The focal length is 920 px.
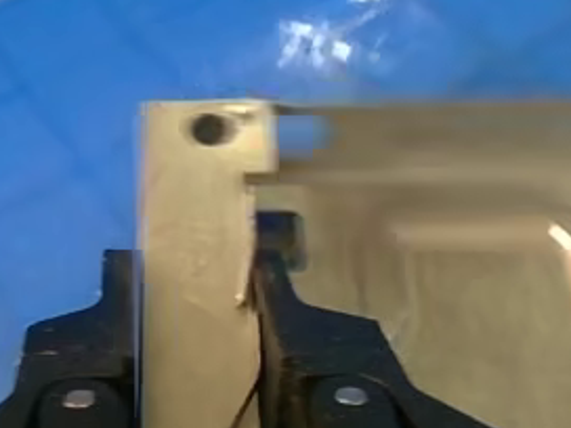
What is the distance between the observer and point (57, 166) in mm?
352

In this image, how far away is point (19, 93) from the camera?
378mm

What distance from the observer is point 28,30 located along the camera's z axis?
1.317ft

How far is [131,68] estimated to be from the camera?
0.387 metres

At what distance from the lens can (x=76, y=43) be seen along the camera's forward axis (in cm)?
39.7

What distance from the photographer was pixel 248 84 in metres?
0.380
